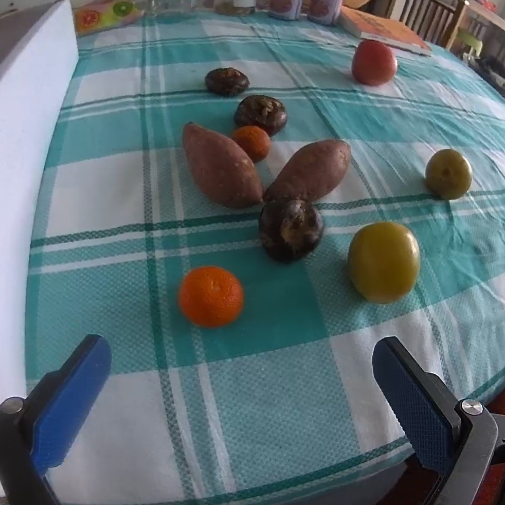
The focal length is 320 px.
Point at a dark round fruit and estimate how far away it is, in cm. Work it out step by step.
Pixel: (290, 226)
Opposite edges: (260, 241), (319, 215)
Size in the image = √((319 − 260)² + (241 − 215)²) = 64 px
True size ≈ 4.2 cm
Distance from the camera = focal length × true size ÷ size in the image = 320 × 4.2 ÷ 64 = 21.0 cm
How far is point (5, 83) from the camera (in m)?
0.14
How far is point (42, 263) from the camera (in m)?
0.19
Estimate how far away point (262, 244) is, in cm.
21.3
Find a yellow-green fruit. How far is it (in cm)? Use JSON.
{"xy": [385, 256], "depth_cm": 16.8}
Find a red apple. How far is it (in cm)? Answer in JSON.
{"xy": [373, 61], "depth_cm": 32.9}
